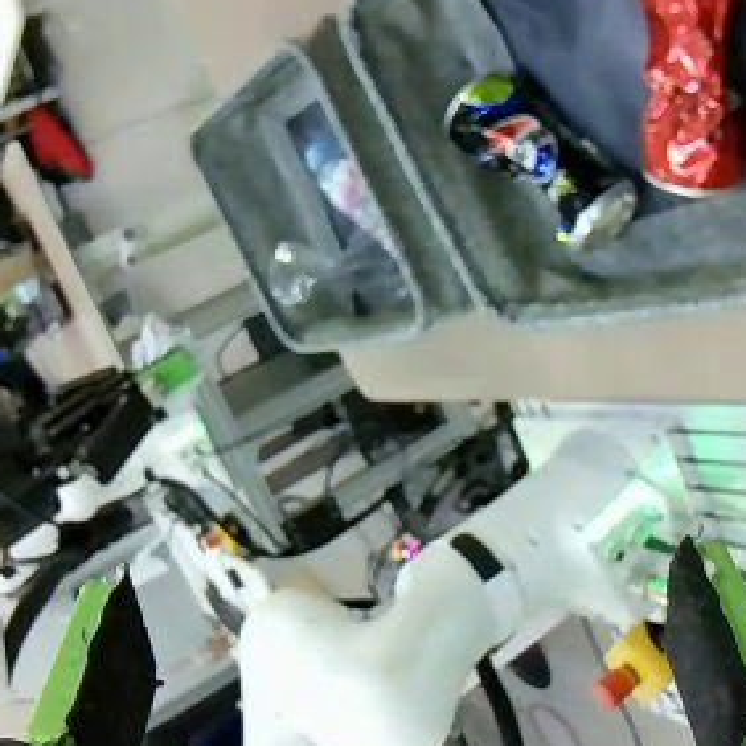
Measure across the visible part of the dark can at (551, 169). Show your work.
Physical span ≈ 12.0 cm
Edges: (463, 90), (620, 231)
Apparent span = √((620 - 463)² + (231 - 90)²) = 211 px
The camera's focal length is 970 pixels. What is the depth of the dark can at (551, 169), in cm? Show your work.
Depth = focal length · physical span / apparent span = 970 · 12.0 / 211 = 55.2 cm
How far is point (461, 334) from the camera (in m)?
0.78
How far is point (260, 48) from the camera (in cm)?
85.0
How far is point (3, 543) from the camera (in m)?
0.58
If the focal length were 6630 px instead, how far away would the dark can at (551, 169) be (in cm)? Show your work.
Depth = focal length · physical span / apparent span = 6630 · 12.0 / 211 = 377.1 cm
